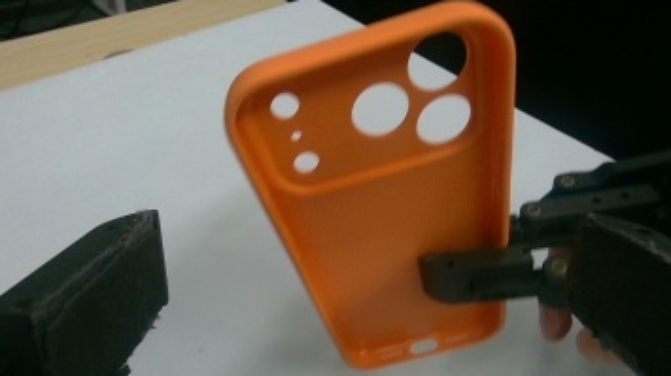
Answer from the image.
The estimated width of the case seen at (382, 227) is 7.5 centimetres.
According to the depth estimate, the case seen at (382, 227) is 14.0 centimetres from the camera.
